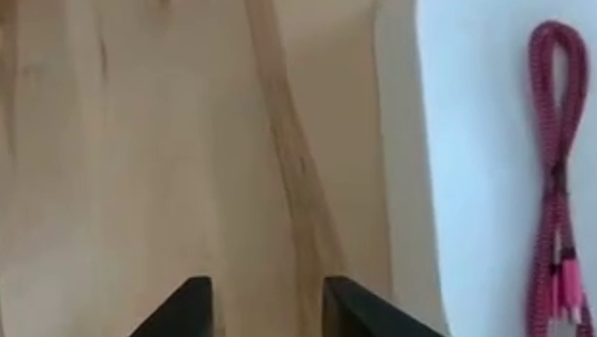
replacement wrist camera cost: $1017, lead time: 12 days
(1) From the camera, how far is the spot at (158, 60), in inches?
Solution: 10.4
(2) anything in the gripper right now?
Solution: No, it's empty
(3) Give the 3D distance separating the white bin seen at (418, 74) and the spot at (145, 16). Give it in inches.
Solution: 4.7
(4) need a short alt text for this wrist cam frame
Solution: Open gripper over a wooden table beside a bundled pink cable
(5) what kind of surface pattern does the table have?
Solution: Wood grain
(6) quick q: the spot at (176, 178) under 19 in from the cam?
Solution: Yes.
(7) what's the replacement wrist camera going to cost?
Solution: $1017
